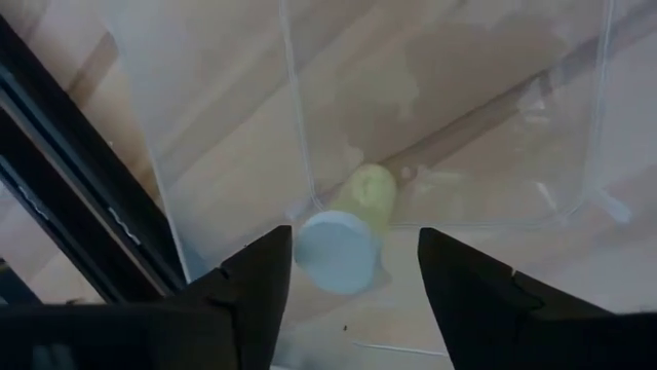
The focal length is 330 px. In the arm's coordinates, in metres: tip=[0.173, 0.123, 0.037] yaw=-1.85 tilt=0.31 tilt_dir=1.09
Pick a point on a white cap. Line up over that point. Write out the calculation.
White cap: pixel (334, 252)
Spot straight below the gripper: (362, 246)
Offset right in the picture ~ -0.007 m
Offset up in the picture ~ 0.000 m
Picture right, in the arm's axes = (cos(yaw), sin(yaw)) = (cos(-1.85), sin(-1.85)) = (-0.276, -0.961)
Picture up, in the arm's axes = (-sin(yaw), cos(yaw)) = (0.961, -0.276)
Move = offset right * picture right + offset up * picture up = -0.007 * (-0.276, -0.961) + 0.000 * (0.961, -0.276) = (0.002, 0.007) m
Goal = tip + move = (0.173, 0.123) + (0.002, 0.007) = (0.175, 0.130) m
Length of the move = sqrt(0.002**2 + 0.007**2) = 0.007 m
Already lined up (within 0.02 m)? 0.007 < 0.02, so yes
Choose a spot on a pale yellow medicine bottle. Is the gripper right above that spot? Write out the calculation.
Pale yellow medicine bottle: pixel (366, 195)
Spot straight below the gripper: (362, 246)
Offset right in the picture ~ -0.004 m
Offset up in the picture ~ 0.009 m
Picture right, in the arm's axes = (cos(yaw), sin(yaw)) = (cos(-1.85), sin(-1.85)) = (-0.276, -0.961)
Picture up, in the arm's axes = (-sin(yaw), cos(yaw)) = (0.961, -0.276)
Move = offset right * picture right + offset up * picture up = -0.004 * (-0.276, -0.961) + 0.009 * (0.961, -0.276) = (0.010, 0.001) m
Goal = tip + move = (0.173, 0.123) + (0.010, 0.001) = (0.183, 0.124) m
Length of the move = sqrt(0.010**2 + 0.001**2) = 0.010 m
Lined up (within 0.02 m)? 0.010 < 0.02, so yes
